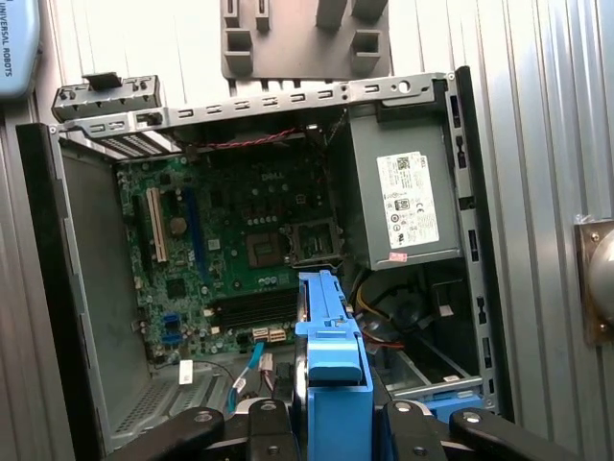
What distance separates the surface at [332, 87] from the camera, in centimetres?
That's 30.0 cm.

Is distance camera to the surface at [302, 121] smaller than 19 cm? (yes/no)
no

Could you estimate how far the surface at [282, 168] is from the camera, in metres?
Its depth is about 0.452 m.

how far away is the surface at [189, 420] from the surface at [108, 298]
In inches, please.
~13.3 in

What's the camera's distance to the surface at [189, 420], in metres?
0.101 m.

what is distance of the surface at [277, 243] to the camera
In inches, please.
17.9 in or so.

